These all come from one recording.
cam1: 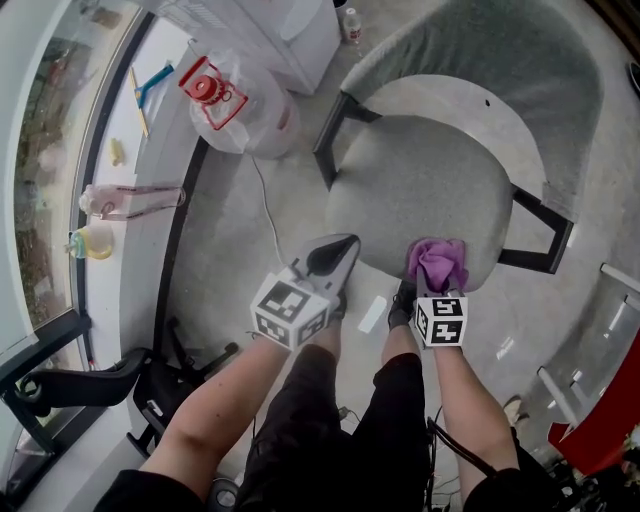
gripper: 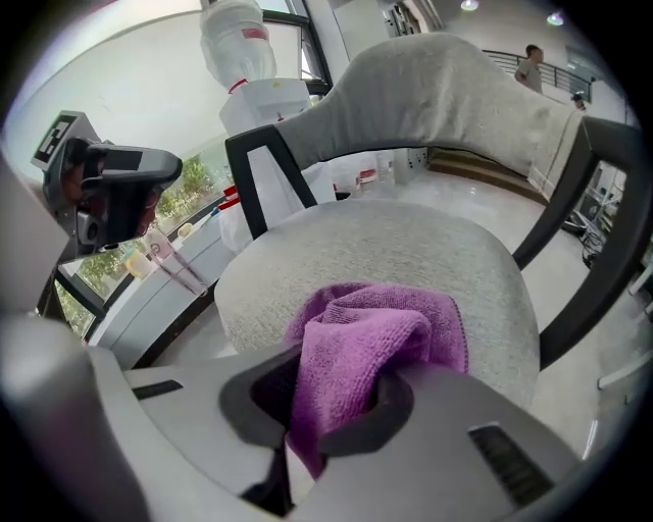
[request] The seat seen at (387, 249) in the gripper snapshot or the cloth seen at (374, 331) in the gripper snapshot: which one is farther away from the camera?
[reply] The seat
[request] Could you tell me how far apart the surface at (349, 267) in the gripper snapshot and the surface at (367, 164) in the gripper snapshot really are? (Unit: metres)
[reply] 1.241 m
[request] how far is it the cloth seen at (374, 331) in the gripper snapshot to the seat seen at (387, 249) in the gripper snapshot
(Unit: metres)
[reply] 0.147 m
